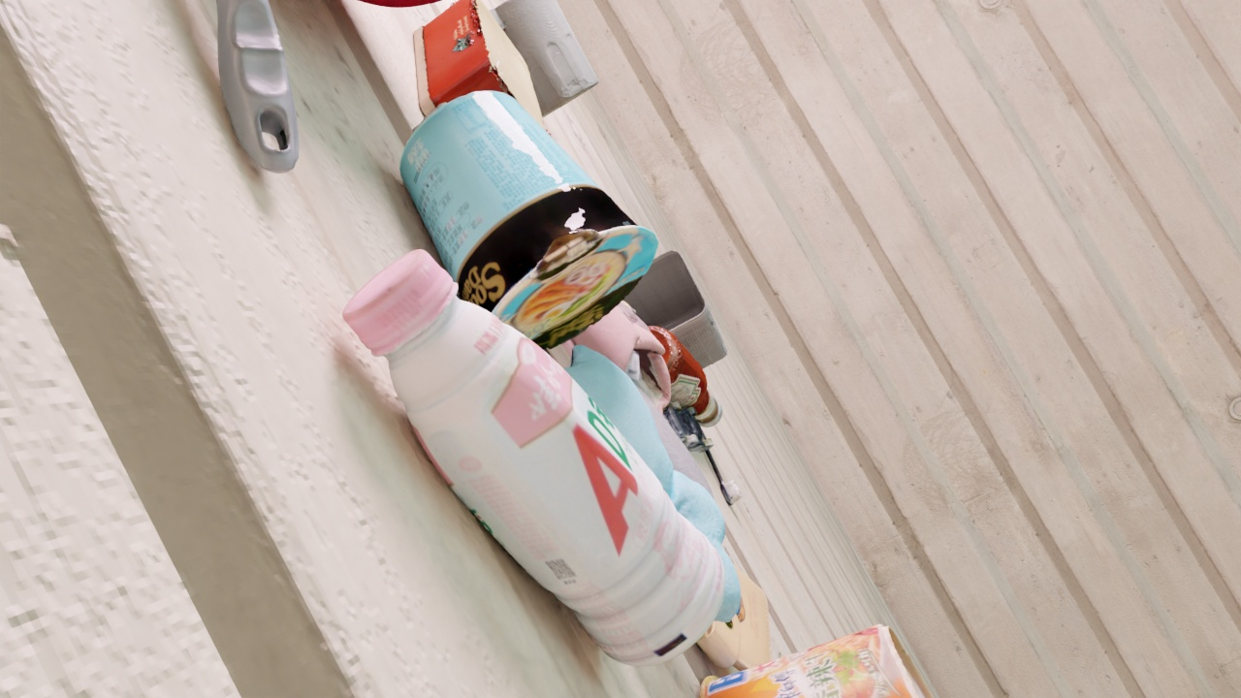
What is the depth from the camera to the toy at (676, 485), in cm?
48.0
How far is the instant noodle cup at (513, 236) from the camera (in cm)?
48.6
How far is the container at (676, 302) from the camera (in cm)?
94.5
